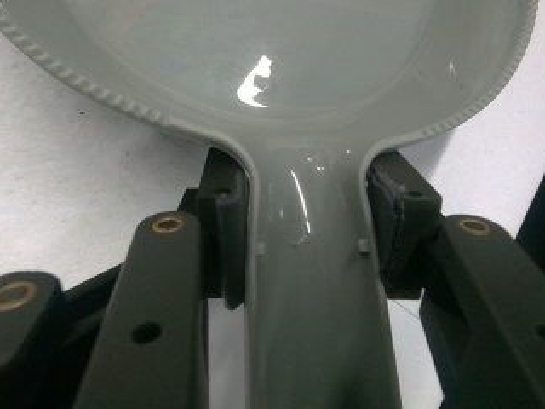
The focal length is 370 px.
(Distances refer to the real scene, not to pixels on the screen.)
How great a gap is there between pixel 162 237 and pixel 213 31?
0.073 metres

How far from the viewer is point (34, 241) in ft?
0.339

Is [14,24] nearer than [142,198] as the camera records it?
Yes

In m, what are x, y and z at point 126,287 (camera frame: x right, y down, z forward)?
(-0.022, 0.013, 0.057)

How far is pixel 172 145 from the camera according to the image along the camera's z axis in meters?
0.118

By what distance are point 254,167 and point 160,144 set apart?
0.147ft

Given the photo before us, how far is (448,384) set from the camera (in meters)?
0.066

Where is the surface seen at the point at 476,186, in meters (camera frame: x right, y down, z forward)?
(0.077, -0.007, 0.138)

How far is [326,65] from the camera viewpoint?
12.0 cm

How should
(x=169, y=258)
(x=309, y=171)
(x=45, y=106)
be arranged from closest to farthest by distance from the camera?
(x=169, y=258)
(x=309, y=171)
(x=45, y=106)

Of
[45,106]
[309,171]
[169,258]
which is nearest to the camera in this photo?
[169,258]

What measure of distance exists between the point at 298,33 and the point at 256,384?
0.342 feet

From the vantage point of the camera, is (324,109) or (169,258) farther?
(324,109)

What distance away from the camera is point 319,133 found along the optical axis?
0.099m

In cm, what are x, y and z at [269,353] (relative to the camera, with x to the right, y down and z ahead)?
(0.0, 2.9, 7.3)

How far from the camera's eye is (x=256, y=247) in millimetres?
81

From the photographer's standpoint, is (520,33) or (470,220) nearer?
(470,220)

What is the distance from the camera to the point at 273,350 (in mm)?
73

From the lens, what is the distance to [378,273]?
0.262 feet

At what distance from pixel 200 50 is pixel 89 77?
0.038 metres

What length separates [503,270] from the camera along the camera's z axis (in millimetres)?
62

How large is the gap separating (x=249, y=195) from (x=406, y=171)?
0.036m

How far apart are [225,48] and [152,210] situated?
2.13 inches
